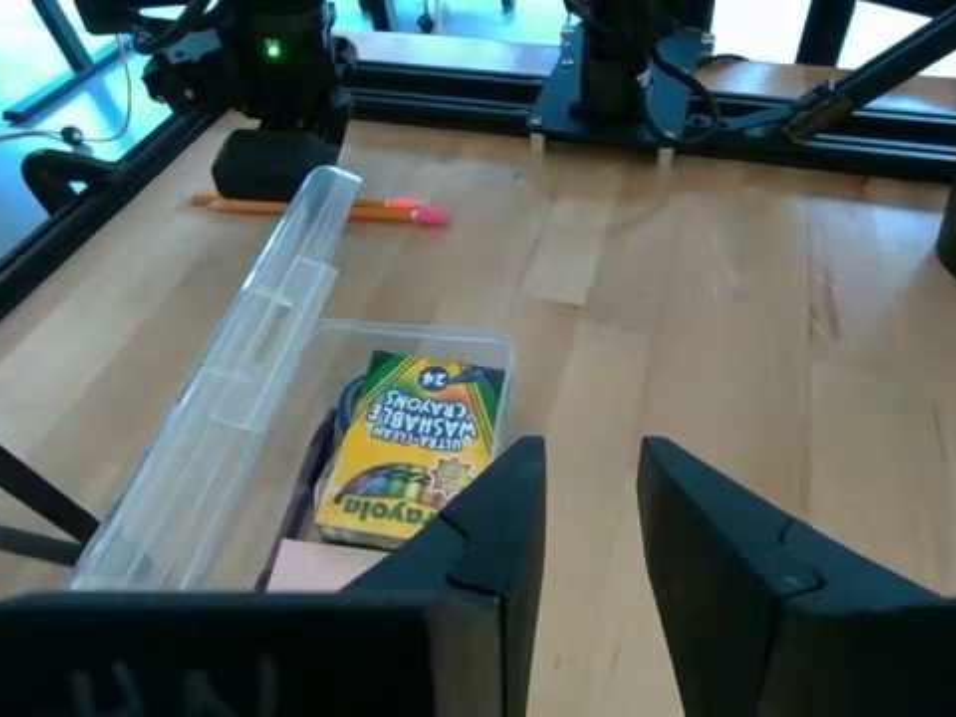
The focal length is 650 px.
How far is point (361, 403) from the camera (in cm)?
31.9
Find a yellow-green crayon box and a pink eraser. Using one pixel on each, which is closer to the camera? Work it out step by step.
Yellow-green crayon box: at (417, 449), depth: about 30.5 cm
Pink eraser: at (431, 216), depth: about 48.3 cm
Depths: 30.5 < 48.3
Closer: yellow-green crayon box
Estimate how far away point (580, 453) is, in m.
0.348
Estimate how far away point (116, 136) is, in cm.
213.1
